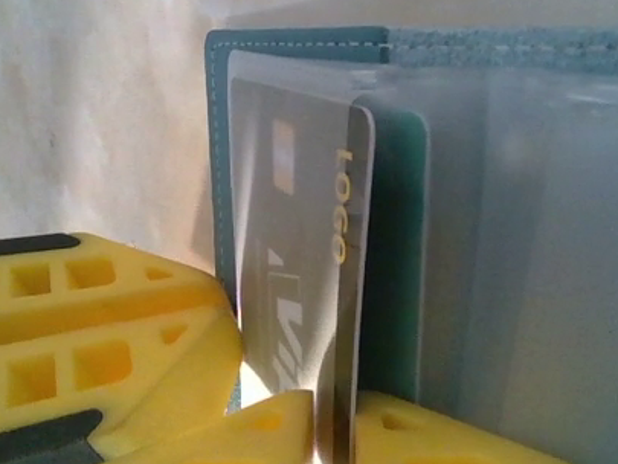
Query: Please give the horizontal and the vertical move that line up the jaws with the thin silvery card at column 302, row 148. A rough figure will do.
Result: Left by 0 cm; up by 4 cm
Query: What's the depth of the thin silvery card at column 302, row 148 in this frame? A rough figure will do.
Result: 10 cm
